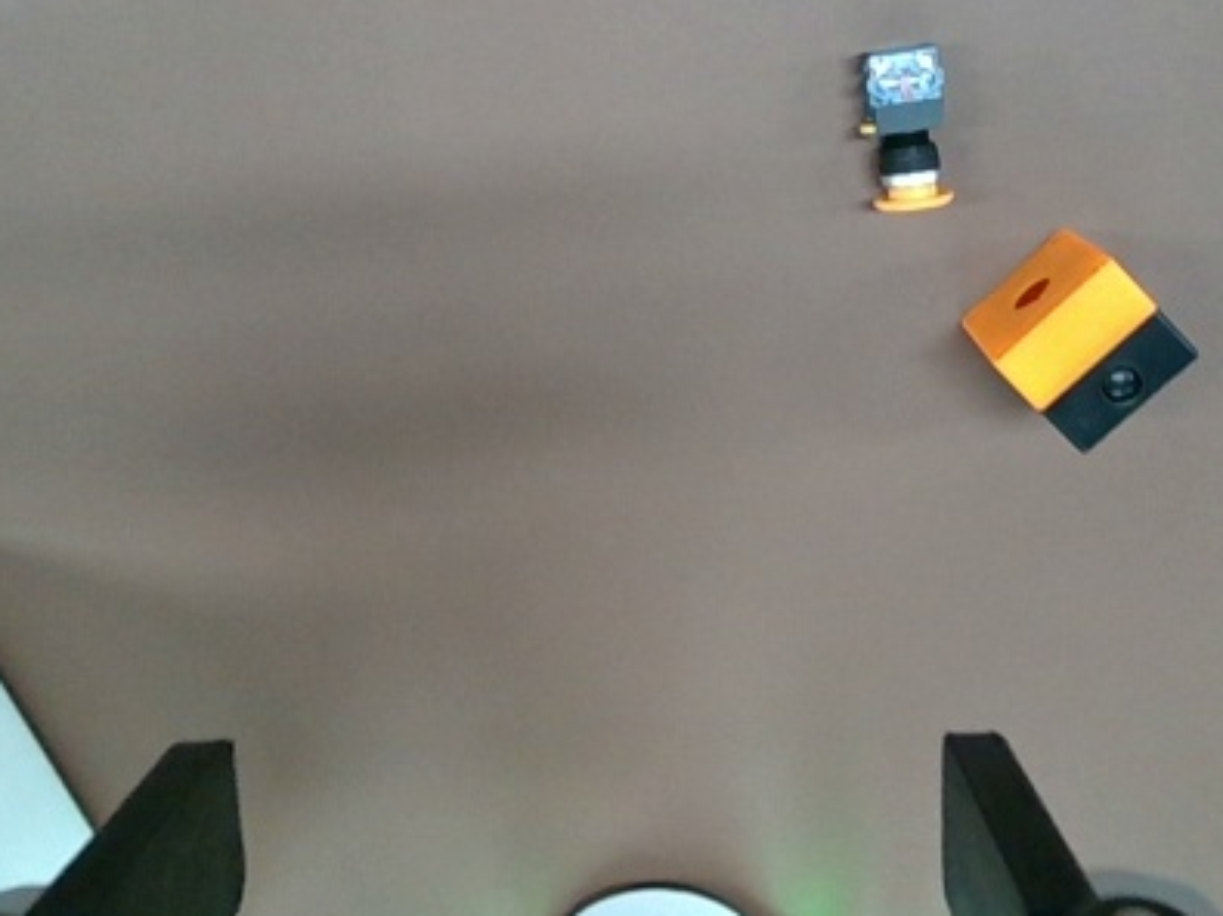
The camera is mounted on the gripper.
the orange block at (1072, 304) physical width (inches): 2.8
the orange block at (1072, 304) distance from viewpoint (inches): 21.2
